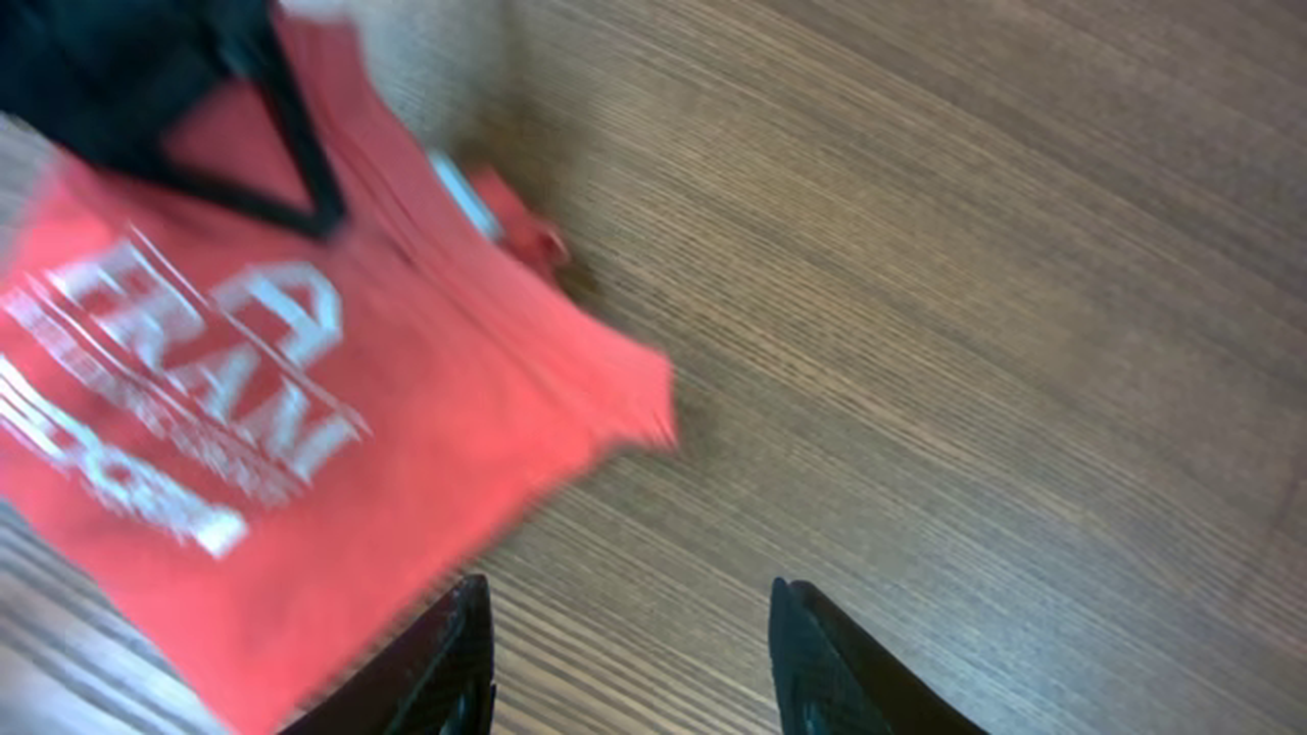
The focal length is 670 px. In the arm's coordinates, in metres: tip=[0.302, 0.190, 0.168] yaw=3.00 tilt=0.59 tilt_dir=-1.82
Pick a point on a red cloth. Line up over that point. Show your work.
Red cloth: pixel (297, 407)
Going straight down, the gripper lands at: (617, 517)
Gap right in the picture ≈ -0.124 m
Gap up in the picture ≈ 0.042 m
Picture right, in the arm's axes = (cos(yaw), sin(yaw)) = (cos(3.00), sin(3.00)) = (-0.990, 0.141)
Picture up, in the arm's axes = (-sin(yaw), cos(yaw)) = (-0.141, -0.990)
Move = gap right × picture right + gap up × picture up = -0.124 × (-0.990, 0.141) + 0.042 × (-0.141, -0.990) = (0.117, -0.059) m
Goal = tip + move = (0.302, 0.190) + (0.117, -0.059) = (0.419, 0.131) m
Length of the move = √(0.117² + (-0.059)²) = 0.131 m
Lined up already (within 0.02 m)? 0.131 ≥ 0.02, so no
